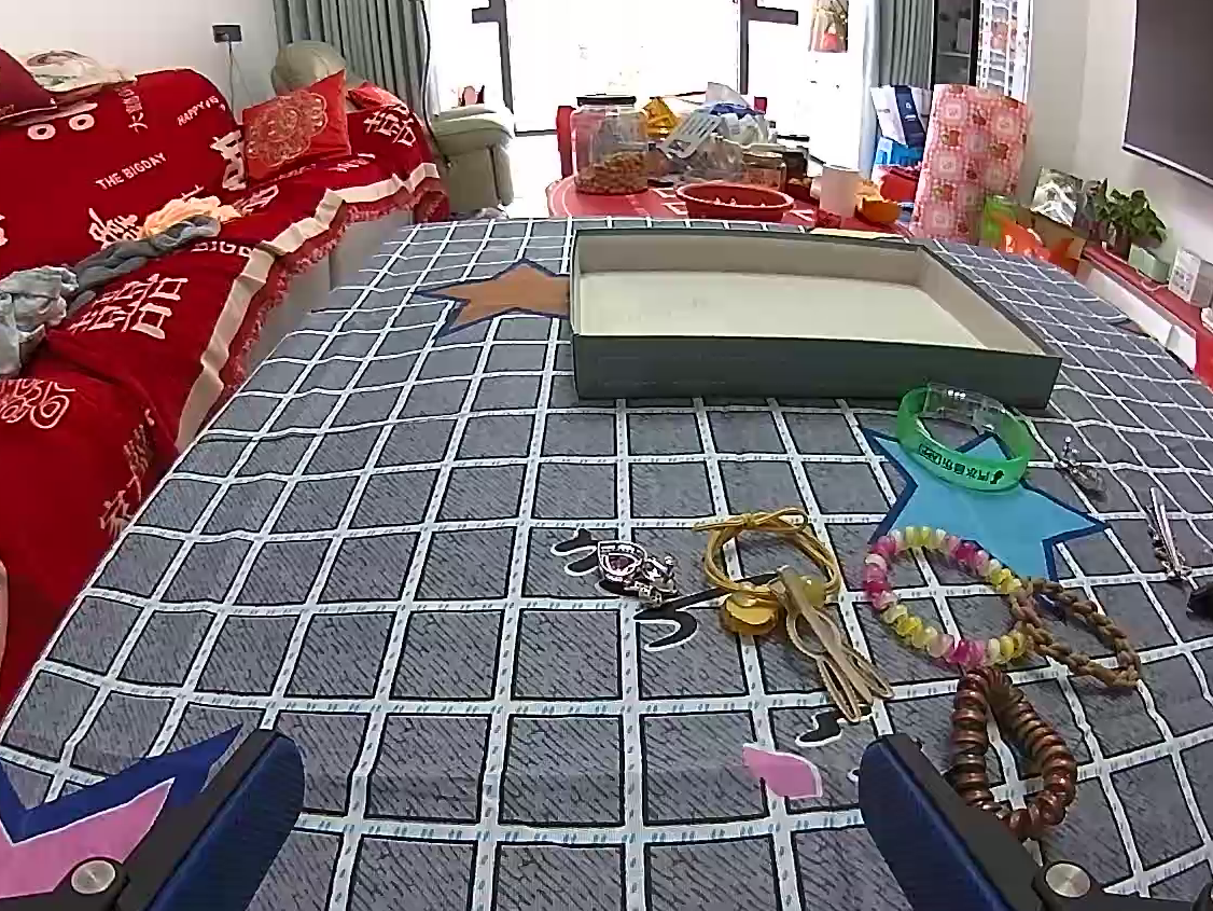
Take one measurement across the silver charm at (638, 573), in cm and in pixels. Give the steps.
Actual span ≈ 3.0 cm
Edge pixels: (597, 558), (675, 586)
Span in pixels = √((675 − 597)² + (586 − 558)²) = 83 px
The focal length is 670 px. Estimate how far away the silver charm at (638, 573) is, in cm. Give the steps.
Depth = focal length × actual span / span in pixels = 670 × 3.0 / 83 = 24.2 cm
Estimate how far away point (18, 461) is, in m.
0.59
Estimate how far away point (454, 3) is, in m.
3.41
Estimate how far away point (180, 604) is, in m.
0.24
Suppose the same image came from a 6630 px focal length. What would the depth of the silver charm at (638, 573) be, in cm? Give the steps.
Depth = focal length × actual span / span in pixels = 6630 × 3.0 / 83 = 239.6 cm
